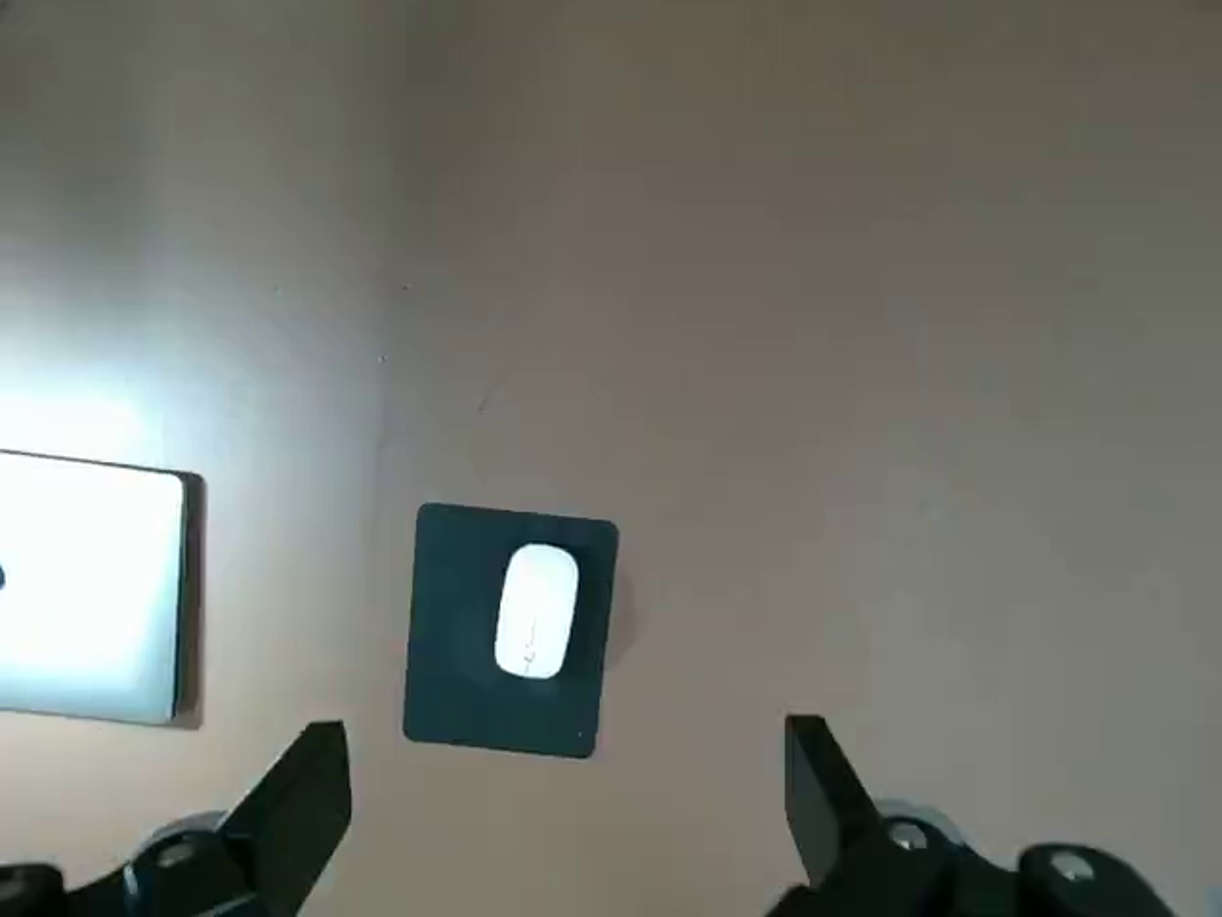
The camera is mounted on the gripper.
Can the hand, opened 0.026 metres, get around the white mouse seen at 541,577? Format: JSON
Answer:
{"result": false}
Give me the longest visible dimension of the white mouse seen at 541,577. Answer in meters. Format: JSON
Answer:
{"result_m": 0.109}
